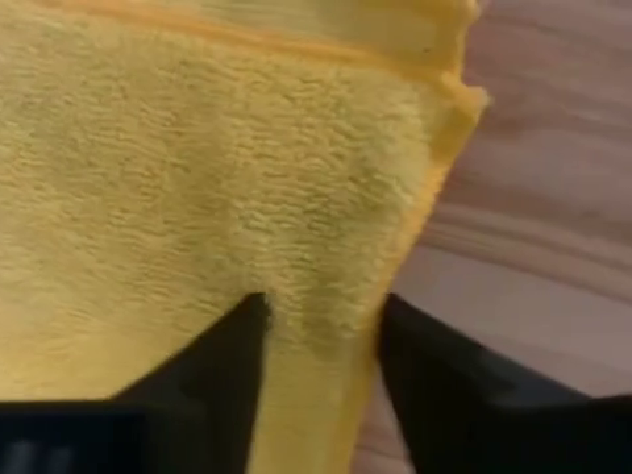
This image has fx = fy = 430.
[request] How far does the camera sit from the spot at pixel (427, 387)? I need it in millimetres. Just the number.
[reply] 77
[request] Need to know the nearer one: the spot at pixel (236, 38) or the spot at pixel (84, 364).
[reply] spot at pixel (236, 38)
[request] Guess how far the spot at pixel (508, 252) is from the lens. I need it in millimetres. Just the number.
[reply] 97
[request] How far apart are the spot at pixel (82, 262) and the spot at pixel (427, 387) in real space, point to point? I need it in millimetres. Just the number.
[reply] 93
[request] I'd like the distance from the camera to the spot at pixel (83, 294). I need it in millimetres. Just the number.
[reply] 114
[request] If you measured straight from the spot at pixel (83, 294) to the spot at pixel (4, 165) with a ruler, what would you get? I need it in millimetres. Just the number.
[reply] 41
